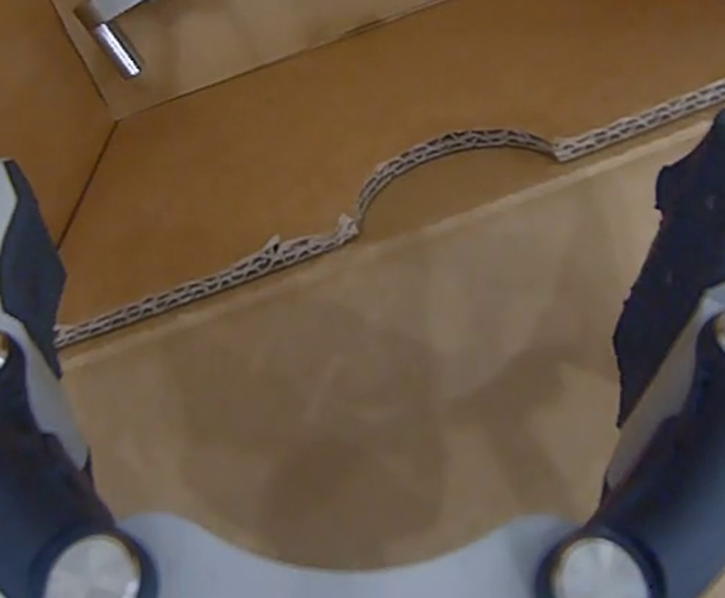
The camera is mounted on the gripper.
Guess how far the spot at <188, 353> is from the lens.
0.160 metres
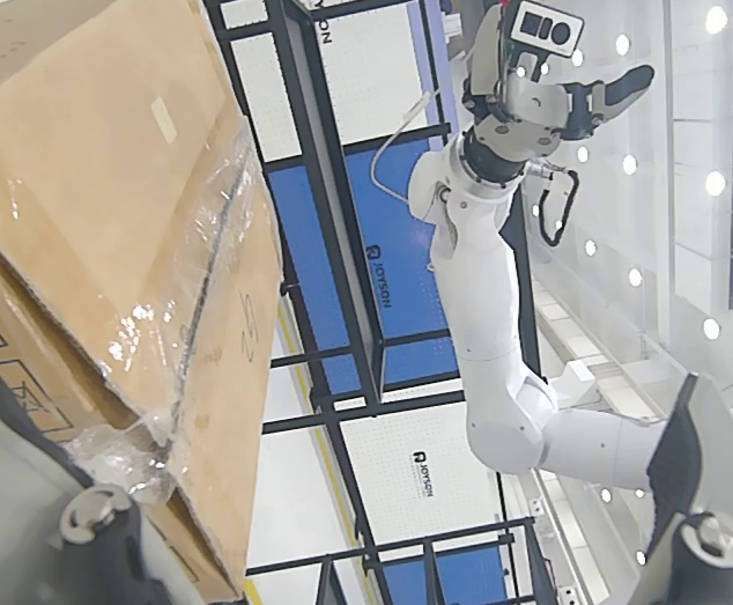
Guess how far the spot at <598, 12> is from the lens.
5.454 metres
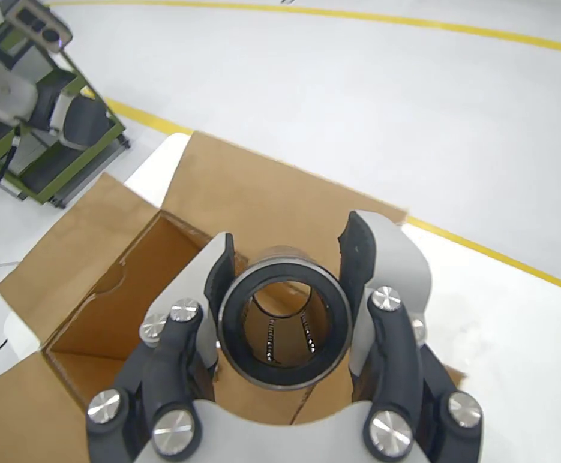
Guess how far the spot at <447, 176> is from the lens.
1.176 metres
